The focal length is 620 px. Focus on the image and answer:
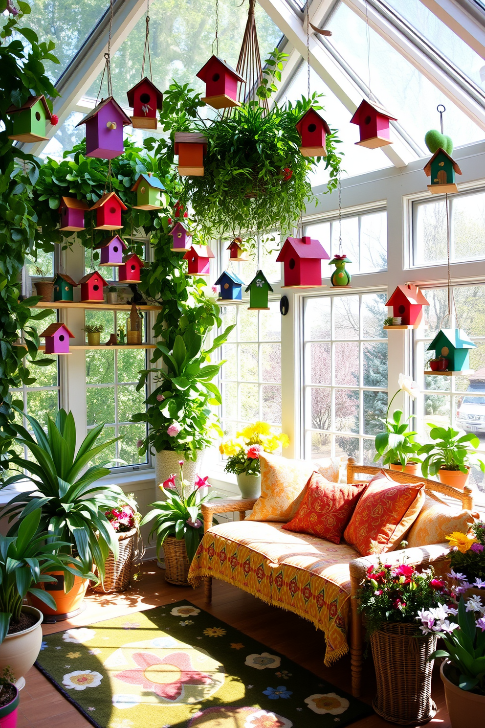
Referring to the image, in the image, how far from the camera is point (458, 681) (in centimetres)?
225

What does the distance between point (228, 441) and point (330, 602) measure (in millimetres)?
1978

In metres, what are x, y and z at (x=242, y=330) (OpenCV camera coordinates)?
(0.00, -0.27, 5.11)

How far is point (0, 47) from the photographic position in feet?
10.5

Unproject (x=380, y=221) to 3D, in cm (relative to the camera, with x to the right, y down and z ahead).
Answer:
(87, -90, 391)

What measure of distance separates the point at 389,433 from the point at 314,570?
0.94 m

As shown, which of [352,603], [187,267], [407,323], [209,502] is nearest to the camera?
[352,603]

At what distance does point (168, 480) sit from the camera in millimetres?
4246

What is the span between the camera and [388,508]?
318cm

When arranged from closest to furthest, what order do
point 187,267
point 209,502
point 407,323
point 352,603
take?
point 352,603, point 407,323, point 209,502, point 187,267

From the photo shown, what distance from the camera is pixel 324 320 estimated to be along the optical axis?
14.4 feet

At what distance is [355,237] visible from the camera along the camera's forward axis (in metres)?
4.10

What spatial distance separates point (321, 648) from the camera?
330cm

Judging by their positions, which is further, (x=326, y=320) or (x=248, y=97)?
(x=326, y=320)

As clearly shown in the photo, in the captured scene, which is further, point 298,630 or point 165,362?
point 165,362

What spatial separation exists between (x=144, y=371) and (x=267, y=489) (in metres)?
1.47

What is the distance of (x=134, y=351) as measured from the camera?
5145 millimetres

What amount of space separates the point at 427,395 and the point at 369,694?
5.48ft

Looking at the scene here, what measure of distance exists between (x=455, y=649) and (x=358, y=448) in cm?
193

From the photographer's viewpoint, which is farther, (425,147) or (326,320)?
(326,320)

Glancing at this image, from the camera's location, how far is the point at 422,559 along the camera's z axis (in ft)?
9.08

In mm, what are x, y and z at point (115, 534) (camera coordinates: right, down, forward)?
(-781, 1045, 3811)

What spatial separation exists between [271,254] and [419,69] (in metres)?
1.64
